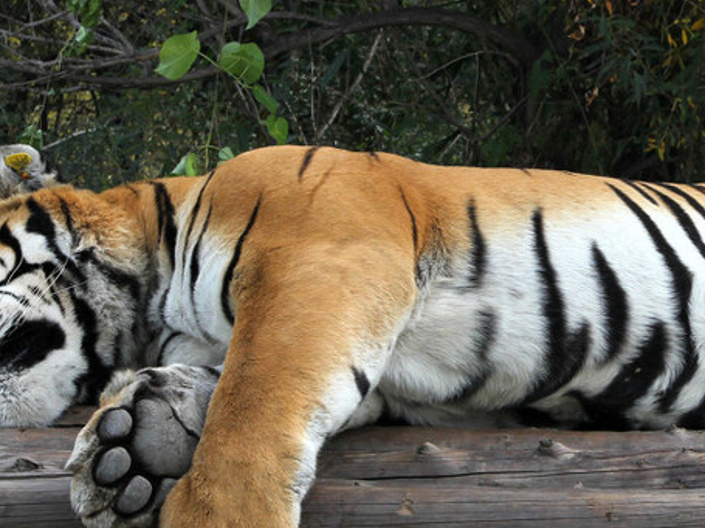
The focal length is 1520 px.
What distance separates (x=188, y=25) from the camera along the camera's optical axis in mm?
5204

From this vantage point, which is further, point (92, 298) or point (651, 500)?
point (92, 298)

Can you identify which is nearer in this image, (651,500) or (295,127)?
(651,500)

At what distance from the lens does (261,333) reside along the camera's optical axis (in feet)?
8.23

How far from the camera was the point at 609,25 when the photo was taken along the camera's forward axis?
4.85 m

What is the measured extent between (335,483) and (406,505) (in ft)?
0.42

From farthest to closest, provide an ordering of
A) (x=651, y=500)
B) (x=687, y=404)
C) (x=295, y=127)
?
1. (x=295, y=127)
2. (x=687, y=404)
3. (x=651, y=500)

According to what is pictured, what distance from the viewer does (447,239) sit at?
2.89m

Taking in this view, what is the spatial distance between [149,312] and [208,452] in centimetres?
77

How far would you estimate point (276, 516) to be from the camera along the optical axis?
2251 millimetres

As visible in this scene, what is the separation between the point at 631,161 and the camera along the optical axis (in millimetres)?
5364

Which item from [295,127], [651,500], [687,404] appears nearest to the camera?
[651,500]

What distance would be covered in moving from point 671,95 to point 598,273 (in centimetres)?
220

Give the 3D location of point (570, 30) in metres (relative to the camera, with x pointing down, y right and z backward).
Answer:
(-0.78, 0.72, -4.98)

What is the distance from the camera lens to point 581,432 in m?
2.87

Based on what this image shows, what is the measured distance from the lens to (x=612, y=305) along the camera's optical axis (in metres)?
2.90

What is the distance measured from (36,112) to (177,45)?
2722 mm

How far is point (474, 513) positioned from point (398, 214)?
0.62 metres

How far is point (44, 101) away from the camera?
5607mm

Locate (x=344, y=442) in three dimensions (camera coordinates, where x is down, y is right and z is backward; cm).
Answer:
(32, -1, -278)

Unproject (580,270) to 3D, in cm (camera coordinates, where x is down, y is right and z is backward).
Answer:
(1, 44, -291)

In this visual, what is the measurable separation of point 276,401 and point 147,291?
0.74 meters
